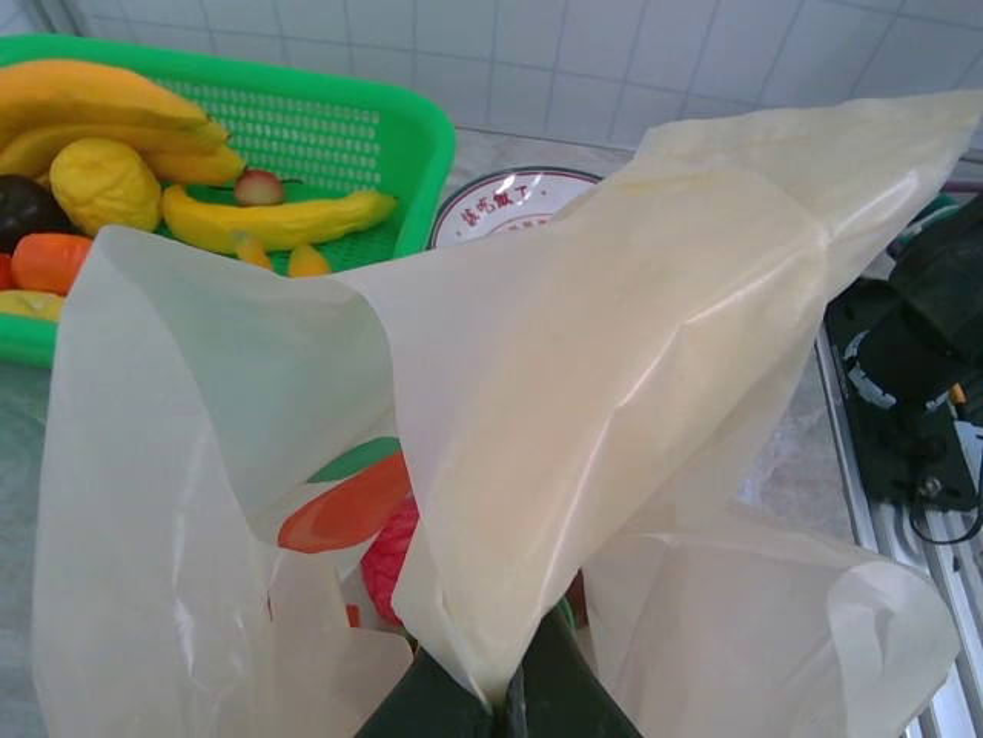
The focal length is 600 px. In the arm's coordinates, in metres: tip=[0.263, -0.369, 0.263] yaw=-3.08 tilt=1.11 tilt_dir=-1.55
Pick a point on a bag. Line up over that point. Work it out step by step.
Bag: at (581, 377)
Where the gripper would land: (498, 579)
Offset right in the image: about 0.013 m
Offset up in the image: about 0.025 m
Image right, in the arm's axes = (cos(yaw), sin(yaw)) = (cos(-3.08), sin(-3.08)) = (-0.998, -0.062)
Image up, in the arm's axes = (-sin(yaw), cos(yaw)) = (0.062, -0.998)
Move = offset right * image right + offset up * image up = 0.013 * (-0.998, -0.062) + 0.025 * (0.062, -0.998) = (-0.011, -0.026) m
Target = tip + move = (0.263, -0.369) + (-0.011, -0.026) = (0.252, -0.395) m
Length of the move = sqrt((-0.011)^2 + (-0.026)^2) = 0.028 m
Lined up to begin with (within 0.02 m)? 0.028 >= 0.02, so no
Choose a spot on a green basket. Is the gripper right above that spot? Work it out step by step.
Green basket: at (340, 134)
Where the gripper would land: (498, 579)
Offset right in the image: about -0.104 m
Offset up in the image: about 0.388 m
Image right, in the arm's axes = (cos(yaw), sin(yaw)) = (cos(-3.08), sin(-3.08)) = (-0.998, -0.062)
Image up, in the arm's axes = (-sin(yaw), cos(yaw)) = (0.062, -0.998)
Move = offset right * image right + offset up * image up = -0.104 * (-0.998, -0.062) + 0.388 * (0.062, -0.998) = (0.128, -0.381) m
Target = tip + move = (0.263, -0.369) + (0.128, -0.381) = (0.391, -0.750) m
Length of the move = sqrt(0.128^2 + (-0.381)^2) = 0.402 m
Lined up (within 0.02 m)? 0.402 >= 0.02, so no
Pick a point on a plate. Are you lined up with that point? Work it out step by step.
Plate: at (507, 200)
Where the gripper would land: (498, 579)
Offset right in the image: about 0.029 m
Offset up in the image: about 0.383 m
Image right, in the arm's axes = (cos(yaw), sin(yaw)) = (cos(-3.08), sin(-3.08)) = (-0.998, -0.062)
Image up, in the arm's axes = (-sin(yaw), cos(yaw)) = (0.062, -0.998)
Move = offset right * image right + offset up * image up = 0.029 * (-0.998, -0.062) + 0.383 * (0.062, -0.998) = (-0.005, -0.384) m
Target = tip + move = (0.263, -0.369) + (-0.005, -0.384) = (0.258, -0.753) m
Length of the move = sqrt((-0.005)^2 + (-0.384)^2) = 0.384 m
Lined up (within 0.02 m)? 0.384 >= 0.02, so no
